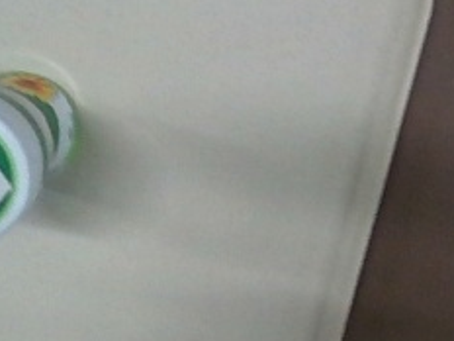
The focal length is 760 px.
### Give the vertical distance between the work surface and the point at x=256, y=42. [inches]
approx. 0.0 inches

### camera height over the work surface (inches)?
approx. 13.7 inches

